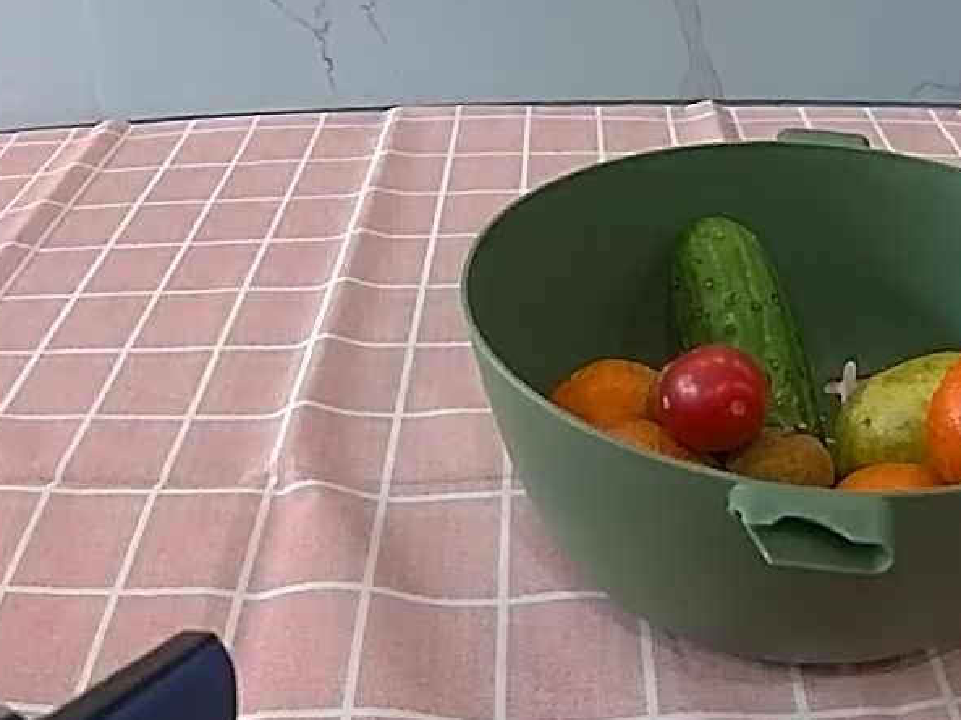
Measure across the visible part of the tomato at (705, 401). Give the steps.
True span ≈ 2.7 cm
Endpoints: (656, 401), (769, 401)
Span in the image = 769 - 656 = 113 px
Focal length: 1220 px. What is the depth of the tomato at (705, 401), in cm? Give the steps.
Depth = focal length × true span / span in the image = 1220 × 2.7 / 113 = 29.2 cm
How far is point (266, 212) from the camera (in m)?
0.536
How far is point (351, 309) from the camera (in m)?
0.455
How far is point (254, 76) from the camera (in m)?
1.732
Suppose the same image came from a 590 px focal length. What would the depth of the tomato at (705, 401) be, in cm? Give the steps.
Depth = focal length × true span / span in the image = 590 × 2.7 / 113 = 14.1 cm
